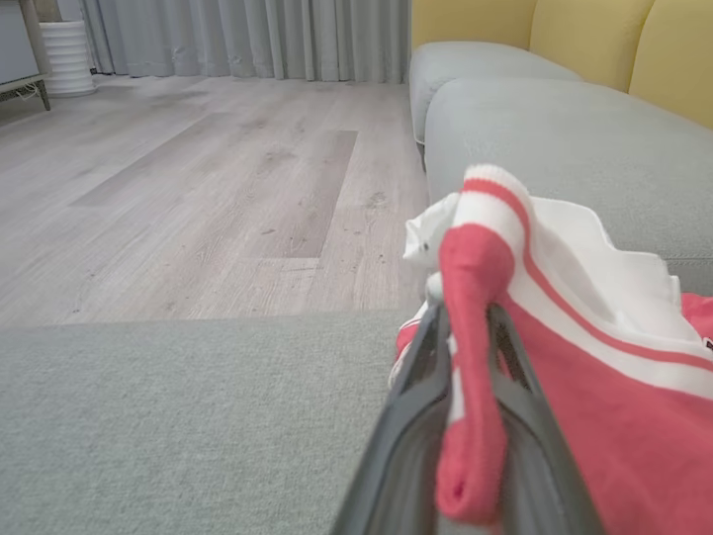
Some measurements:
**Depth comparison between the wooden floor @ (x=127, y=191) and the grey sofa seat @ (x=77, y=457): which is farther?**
The wooden floor lies farther out.

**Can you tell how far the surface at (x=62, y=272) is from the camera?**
That's 116.4cm.

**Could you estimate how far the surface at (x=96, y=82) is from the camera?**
Around 328.3cm.

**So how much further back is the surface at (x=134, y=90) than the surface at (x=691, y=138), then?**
237.9cm farther.

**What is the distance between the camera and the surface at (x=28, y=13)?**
I'd estimate 242.8cm.

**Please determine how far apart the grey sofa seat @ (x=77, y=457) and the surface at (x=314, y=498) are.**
About 10.7cm, straight-line.

